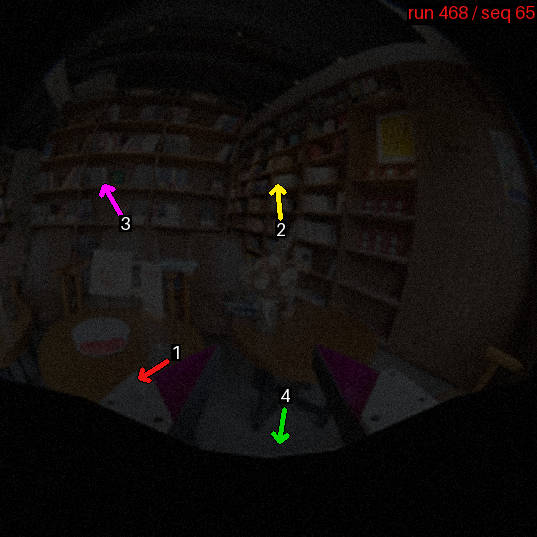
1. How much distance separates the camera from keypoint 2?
approx. 326.6 centimeters
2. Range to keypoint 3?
approx. 152.6 centimeters
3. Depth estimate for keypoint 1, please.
approx. 8.5 centimeters
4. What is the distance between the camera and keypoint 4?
approx. 71.7 centimeters
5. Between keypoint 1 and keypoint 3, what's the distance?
approx. 236.1 centimeters
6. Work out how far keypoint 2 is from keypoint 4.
approx. 334.0 centimeters
